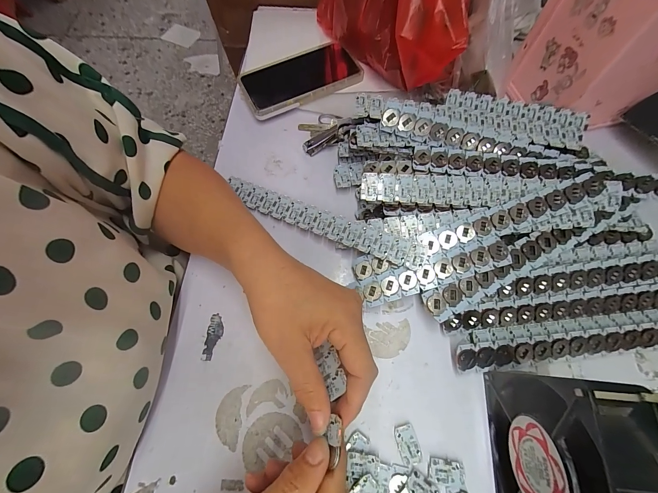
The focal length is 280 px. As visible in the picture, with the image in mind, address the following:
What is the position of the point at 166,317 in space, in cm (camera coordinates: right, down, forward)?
(-14.6, 6.4, 25.2)

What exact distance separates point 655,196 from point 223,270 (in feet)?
1.477

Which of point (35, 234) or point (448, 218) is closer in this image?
point (35, 234)

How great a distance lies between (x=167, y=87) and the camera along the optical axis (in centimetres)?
150.0

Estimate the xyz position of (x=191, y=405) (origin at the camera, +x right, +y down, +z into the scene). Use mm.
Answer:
(-132, 152, 267)

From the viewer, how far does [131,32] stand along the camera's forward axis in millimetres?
1705

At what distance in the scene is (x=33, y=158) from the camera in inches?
6.83

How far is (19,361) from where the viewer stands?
0.517 feet

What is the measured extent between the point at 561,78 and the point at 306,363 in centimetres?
41.7

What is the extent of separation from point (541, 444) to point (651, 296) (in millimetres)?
220

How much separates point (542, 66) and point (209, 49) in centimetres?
184.8

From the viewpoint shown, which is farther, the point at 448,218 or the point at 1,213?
the point at 448,218

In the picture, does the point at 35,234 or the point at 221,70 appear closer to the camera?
the point at 35,234

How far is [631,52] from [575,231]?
0.178 m

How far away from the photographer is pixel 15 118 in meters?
0.159

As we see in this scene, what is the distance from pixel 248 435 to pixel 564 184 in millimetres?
387

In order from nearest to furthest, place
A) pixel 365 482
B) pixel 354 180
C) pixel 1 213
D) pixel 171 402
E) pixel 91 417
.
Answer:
pixel 1 213 < pixel 91 417 < pixel 365 482 < pixel 171 402 < pixel 354 180

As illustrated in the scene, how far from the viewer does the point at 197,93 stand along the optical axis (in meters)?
1.475

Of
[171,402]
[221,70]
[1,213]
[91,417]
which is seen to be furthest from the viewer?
[221,70]

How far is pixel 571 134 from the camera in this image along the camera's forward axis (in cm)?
30.6

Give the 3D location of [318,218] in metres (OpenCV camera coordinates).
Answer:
(-0.011, -0.032, 0.314)

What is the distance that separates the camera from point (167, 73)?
1.564 meters

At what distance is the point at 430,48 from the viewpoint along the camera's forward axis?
1.004 ft
